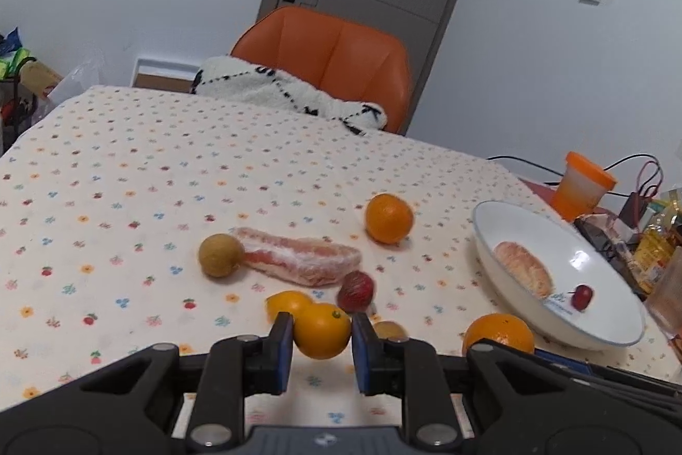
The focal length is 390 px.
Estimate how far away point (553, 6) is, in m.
1.02
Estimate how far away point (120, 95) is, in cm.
43.3
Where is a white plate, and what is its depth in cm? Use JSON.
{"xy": [614, 315], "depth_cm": 29.2}
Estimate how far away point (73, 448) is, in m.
0.05
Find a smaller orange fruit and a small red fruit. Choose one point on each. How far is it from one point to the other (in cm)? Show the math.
Smaller orange fruit: pixel (321, 327), depth ~ 14.1 cm
Small red fruit: pixel (582, 295), depth ~ 30.0 cm
Offset in the image plane ~ 24.5 cm
Depth offset = 30.0 - 14.1 = 15.9 cm
Distance = sqrt(offset in the image plane**2 + depth offset**2) = sqrt(24.5**2 + 15.9**2) = 29.2 cm
